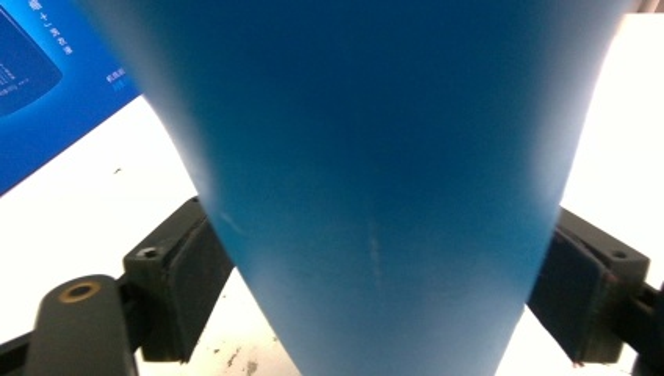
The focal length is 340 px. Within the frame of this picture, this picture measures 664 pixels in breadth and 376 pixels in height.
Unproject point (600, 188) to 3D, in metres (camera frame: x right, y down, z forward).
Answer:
(0.138, 0.001, 0.174)

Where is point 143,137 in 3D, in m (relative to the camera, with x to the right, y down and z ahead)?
(-0.159, -0.043, 0.287)

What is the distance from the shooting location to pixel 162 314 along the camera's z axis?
0.220 ft

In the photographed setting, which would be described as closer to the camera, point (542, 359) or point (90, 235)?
point (542, 359)

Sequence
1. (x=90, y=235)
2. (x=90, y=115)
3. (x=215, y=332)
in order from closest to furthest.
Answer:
(x=215, y=332) → (x=90, y=235) → (x=90, y=115)

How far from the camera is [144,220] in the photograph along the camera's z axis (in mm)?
217

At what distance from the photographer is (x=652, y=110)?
20.5 centimetres

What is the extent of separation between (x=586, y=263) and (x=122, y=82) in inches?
14.93

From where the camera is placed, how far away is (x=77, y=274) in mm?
195

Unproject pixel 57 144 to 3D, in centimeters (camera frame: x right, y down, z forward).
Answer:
(-23.5, -3.6, 28.9)

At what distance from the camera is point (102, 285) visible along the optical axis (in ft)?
0.205

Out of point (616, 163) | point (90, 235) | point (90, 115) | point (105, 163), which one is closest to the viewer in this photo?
point (616, 163)

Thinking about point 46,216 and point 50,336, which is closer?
point 50,336

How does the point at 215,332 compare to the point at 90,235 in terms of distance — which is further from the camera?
the point at 90,235

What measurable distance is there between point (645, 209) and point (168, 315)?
206mm

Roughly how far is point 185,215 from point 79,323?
32mm

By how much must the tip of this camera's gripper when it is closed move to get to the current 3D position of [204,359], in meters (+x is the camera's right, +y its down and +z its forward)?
(-0.065, 0.070, 0.037)

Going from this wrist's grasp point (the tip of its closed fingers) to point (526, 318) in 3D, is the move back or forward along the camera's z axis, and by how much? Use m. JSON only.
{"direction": "forward", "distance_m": 0.018}

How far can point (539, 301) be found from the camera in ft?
0.262

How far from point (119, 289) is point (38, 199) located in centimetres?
25.9

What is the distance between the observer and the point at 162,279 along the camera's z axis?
64mm

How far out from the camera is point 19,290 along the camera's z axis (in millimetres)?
195

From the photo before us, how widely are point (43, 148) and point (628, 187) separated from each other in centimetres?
40.7

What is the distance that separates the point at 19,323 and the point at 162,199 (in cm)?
9.5

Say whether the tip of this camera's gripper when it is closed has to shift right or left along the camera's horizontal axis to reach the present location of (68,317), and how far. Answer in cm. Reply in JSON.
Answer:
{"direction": "left", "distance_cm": 5.1}

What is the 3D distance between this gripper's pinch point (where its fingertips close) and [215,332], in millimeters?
98

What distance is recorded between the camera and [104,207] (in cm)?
23.3
